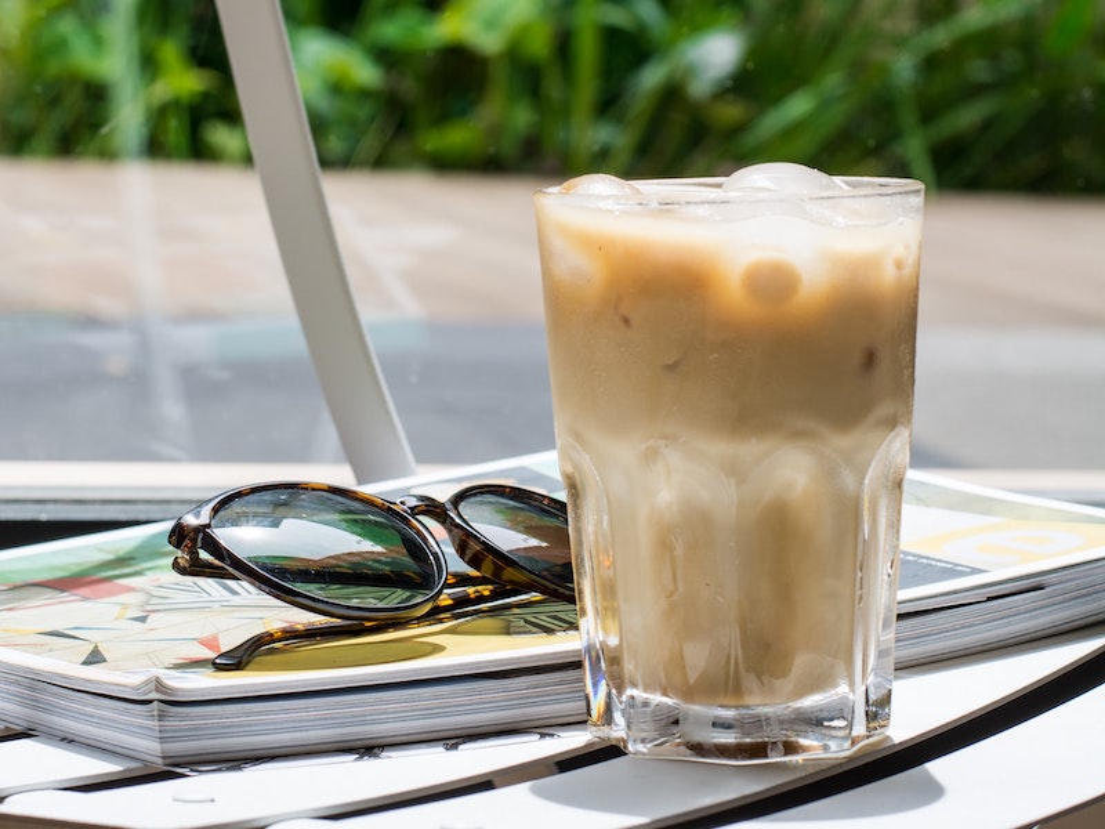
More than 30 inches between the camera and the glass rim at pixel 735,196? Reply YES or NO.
NO

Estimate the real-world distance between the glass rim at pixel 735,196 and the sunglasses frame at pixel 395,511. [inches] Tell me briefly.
Approximately 5.0 inches.

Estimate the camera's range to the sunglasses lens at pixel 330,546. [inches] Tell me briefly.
The sunglasses lens at pixel 330,546 sits about 18.8 inches away.

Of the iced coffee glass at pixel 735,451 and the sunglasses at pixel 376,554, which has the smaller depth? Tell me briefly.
That's the iced coffee glass.

